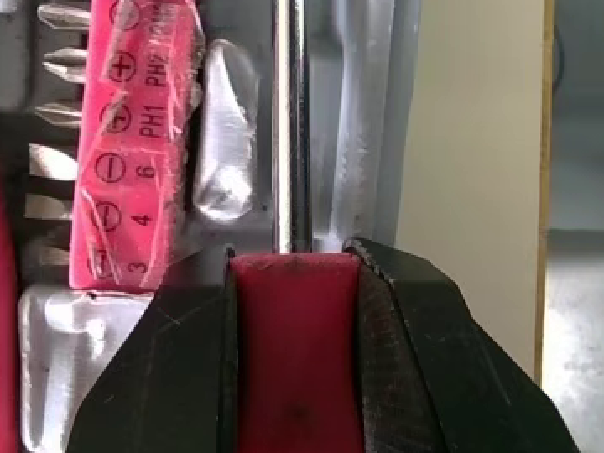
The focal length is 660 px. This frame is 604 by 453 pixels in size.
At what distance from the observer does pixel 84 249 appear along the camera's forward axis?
10.2 cm

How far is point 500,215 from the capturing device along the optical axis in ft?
0.46

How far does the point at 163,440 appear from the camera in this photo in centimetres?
6.0

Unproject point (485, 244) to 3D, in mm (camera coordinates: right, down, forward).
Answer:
(37, 3, 139)

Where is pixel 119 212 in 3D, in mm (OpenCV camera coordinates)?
(-29, -2, 102)

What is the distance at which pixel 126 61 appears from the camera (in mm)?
98

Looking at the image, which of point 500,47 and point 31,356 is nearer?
point 31,356

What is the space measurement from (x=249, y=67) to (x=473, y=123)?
0.05 metres

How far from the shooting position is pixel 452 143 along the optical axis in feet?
0.44

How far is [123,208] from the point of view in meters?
0.10

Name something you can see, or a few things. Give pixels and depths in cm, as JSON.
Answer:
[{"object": "screwdriver", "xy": [289, 64], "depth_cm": 10.1}, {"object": "red bit holder", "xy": [133, 131], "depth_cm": 10.0}]

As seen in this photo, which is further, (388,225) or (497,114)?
(497,114)

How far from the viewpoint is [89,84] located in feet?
0.32

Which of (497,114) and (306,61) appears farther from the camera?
(497,114)

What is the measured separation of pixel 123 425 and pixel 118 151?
5.0 cm

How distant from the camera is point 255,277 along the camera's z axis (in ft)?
0.29
